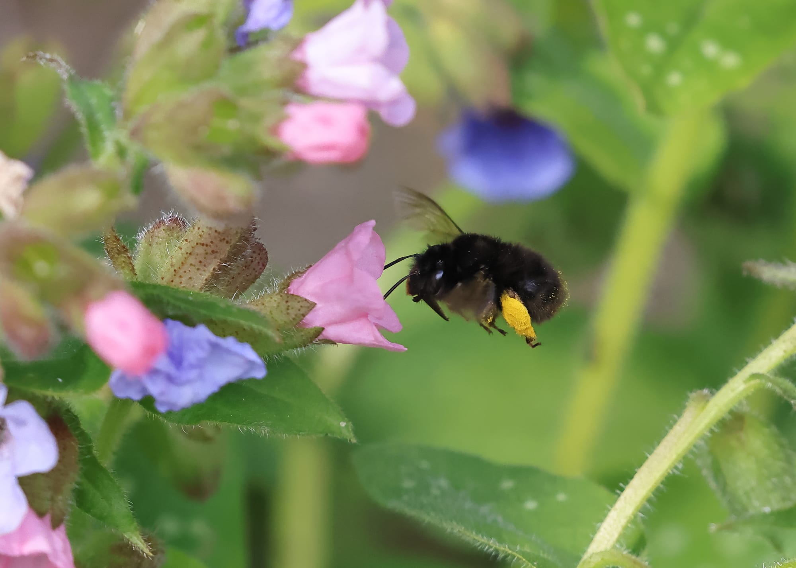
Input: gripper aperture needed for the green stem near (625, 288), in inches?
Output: About 0.2in.
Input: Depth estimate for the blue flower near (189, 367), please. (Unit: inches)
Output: Approximately 4.5in.
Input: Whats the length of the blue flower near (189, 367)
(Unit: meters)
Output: Roughly 0.012m at its longest.
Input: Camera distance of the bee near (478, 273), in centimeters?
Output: Somewhere near 15.4cm.
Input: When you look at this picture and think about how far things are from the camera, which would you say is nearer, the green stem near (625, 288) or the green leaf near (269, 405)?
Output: Pretty sure it's the green leaf.
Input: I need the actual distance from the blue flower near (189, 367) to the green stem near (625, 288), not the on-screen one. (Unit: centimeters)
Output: Best guess: 9.3cm.
